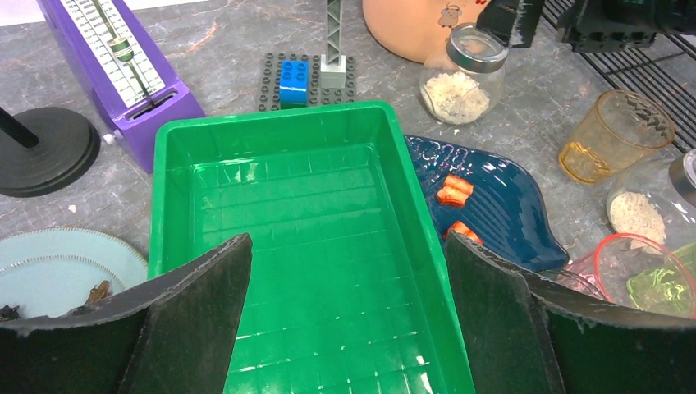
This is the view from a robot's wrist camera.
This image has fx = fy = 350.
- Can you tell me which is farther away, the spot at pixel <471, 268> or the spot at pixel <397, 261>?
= spot at pixel <397, 261>
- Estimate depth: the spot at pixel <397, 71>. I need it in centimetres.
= 50.9
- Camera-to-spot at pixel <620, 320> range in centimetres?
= 6.1
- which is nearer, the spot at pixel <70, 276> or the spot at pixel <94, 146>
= spot at pixel <70, 276>
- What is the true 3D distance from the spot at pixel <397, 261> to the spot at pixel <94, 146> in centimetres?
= 36.1
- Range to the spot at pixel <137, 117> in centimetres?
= 35.1
